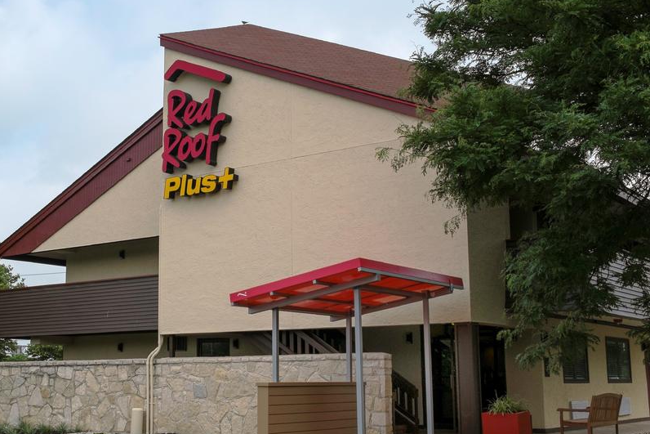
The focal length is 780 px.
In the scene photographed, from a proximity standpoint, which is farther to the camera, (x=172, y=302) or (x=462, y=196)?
(x=172, y=302)

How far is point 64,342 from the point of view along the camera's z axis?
80.2 ft

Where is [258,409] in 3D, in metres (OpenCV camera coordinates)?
(-1.04, 3.01, 12.17)

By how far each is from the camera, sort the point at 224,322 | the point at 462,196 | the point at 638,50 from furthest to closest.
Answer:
1. the point at 224,322
2. the point at 462,196
3. the point at 638,50

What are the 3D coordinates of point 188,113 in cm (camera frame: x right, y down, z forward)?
(-347, -263, 1982)

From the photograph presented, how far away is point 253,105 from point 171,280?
4.78m

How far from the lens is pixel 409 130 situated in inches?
492

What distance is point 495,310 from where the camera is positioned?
51.4 feet

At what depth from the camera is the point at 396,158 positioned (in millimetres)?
14958

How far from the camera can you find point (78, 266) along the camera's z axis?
2503cm

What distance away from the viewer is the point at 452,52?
42.7ft

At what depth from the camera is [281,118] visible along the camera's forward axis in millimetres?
18234

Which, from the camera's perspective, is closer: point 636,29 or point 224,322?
point 636,29

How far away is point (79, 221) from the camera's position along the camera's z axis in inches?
930

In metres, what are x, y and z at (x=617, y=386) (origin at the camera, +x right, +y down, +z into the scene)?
(8.02, 4.63, 21.51)

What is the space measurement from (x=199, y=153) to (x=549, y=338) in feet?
34.1

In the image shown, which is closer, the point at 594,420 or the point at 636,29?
the point at 636,29

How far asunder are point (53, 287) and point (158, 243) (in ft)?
11.7

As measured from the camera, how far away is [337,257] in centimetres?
1678

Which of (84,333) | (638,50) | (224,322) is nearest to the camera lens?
(638,50)

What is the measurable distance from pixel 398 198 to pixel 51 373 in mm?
10137

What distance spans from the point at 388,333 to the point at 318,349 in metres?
2.68

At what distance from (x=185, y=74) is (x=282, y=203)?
481cm
